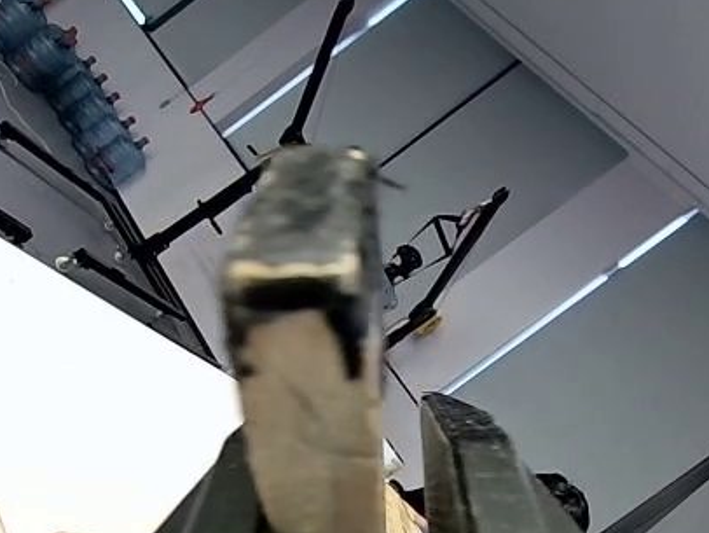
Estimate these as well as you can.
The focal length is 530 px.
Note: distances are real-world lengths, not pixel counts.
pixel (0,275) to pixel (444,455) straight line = 18.2 in
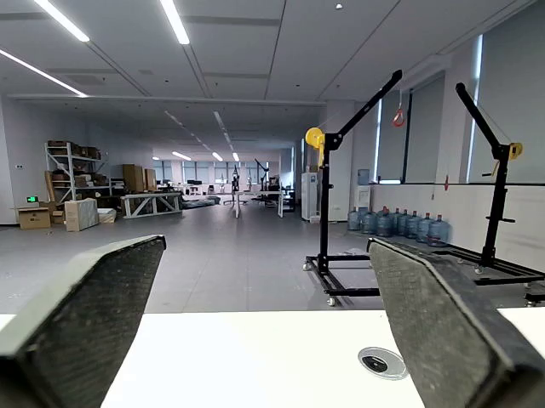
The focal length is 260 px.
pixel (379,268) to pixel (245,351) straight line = 12.5 in
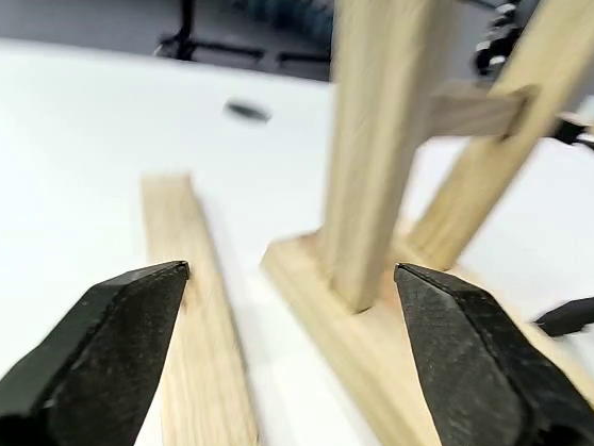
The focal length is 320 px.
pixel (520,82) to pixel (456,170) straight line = 2.4 in
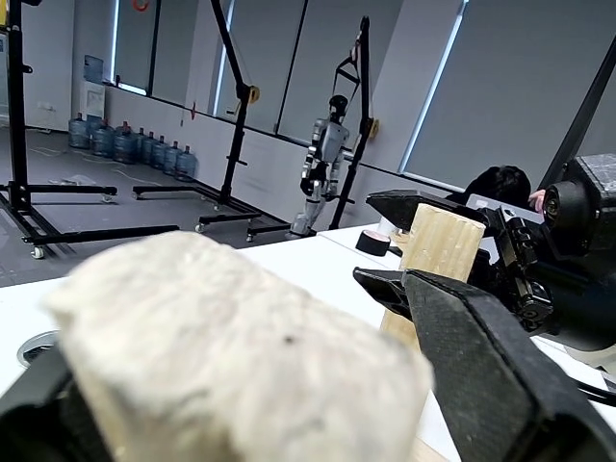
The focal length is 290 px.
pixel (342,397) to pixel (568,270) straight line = 6.8 in
